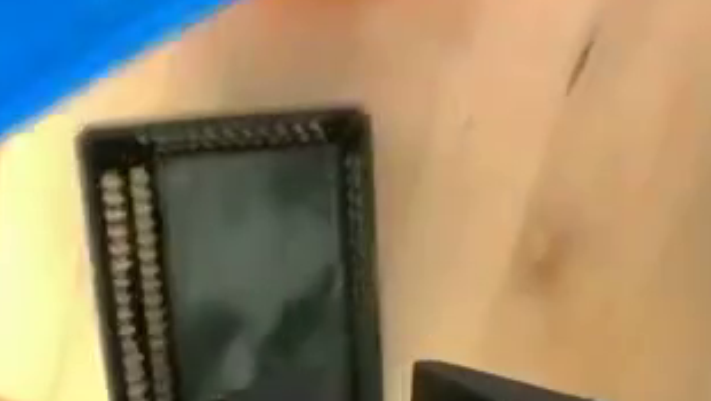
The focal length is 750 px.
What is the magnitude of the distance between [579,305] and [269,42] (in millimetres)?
177

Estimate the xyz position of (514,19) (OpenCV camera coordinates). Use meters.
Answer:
(0.064, -0.073, 0.319)

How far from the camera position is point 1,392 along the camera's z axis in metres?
0.35

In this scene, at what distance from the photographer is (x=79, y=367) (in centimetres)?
34.9

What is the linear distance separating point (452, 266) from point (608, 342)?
0.08 m

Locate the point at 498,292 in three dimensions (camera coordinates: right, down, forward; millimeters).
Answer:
(63, 41, 333)

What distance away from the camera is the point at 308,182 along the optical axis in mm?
328

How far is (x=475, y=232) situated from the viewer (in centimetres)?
33.1

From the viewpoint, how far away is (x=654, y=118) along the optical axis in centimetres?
32.1

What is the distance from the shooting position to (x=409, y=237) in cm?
33.2

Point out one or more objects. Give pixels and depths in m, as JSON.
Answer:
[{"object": "black basket", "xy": [237, 282], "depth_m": 0.337}]

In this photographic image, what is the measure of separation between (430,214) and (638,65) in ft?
0.34

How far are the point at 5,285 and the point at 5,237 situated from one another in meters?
0.02

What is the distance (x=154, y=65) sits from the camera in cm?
32.9

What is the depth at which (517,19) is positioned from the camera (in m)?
0.32
